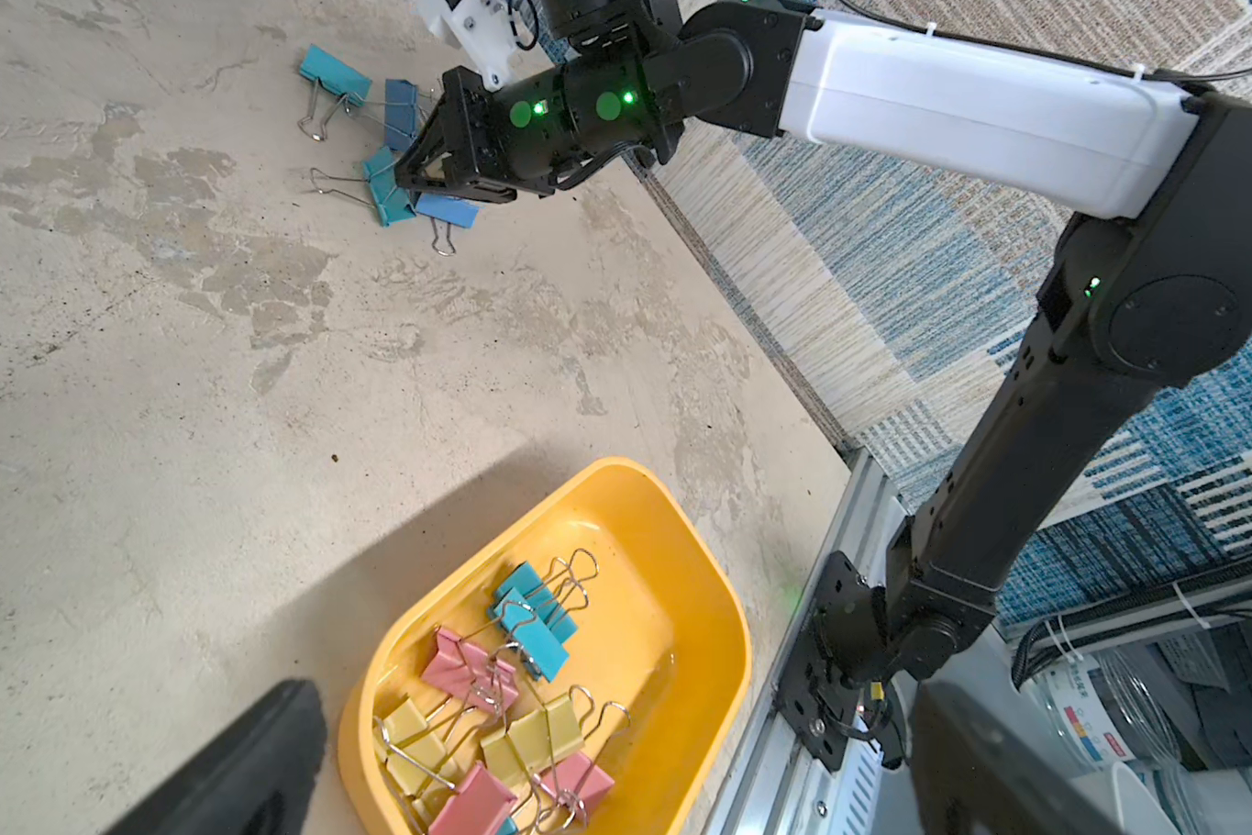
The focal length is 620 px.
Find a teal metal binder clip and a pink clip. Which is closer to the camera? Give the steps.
Teal metal binder clip: at (330, 77), depth ≈ 49.0 cm
Pink clip: at (470, 819), depth ≈ 28.3 cm
Comparison: 28.3 < 49.0
Closer to the camera: pink clip
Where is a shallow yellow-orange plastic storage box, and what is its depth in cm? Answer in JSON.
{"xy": [660, 643], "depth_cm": 43.7}
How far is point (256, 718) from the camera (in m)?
0.081
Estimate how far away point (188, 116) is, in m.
0.409
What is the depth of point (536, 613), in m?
0.357
